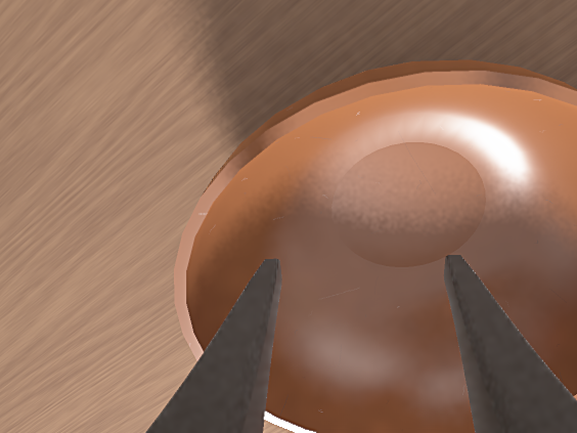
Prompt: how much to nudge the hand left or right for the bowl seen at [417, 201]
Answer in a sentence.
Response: That's 2.0 centimetres to the right.

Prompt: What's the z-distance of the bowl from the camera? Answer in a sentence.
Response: It's 17.6 centimetres away.

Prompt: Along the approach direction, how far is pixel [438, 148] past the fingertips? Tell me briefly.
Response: 4.6 centimetres ahead.

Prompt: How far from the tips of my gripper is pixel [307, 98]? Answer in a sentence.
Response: It measures 4.5 centimetres.

